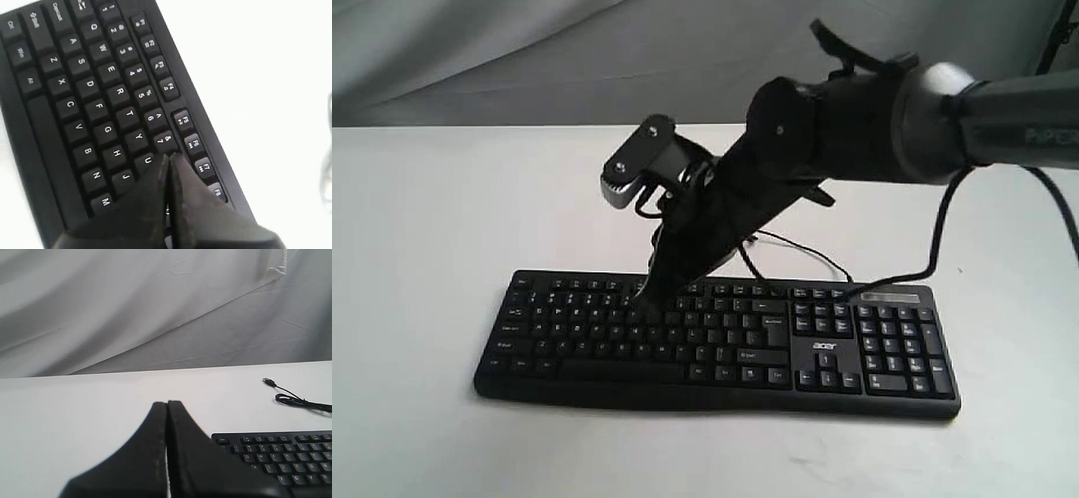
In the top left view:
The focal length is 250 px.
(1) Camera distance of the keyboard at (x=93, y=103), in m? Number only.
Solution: 0.191
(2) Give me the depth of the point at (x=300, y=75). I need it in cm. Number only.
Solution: 22.5
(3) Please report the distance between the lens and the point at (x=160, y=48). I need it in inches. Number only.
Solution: 8.0
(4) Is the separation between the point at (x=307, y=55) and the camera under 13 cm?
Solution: no
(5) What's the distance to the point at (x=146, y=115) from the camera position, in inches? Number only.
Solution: 7.5
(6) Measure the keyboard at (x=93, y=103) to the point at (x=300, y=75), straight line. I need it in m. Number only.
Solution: 0.177
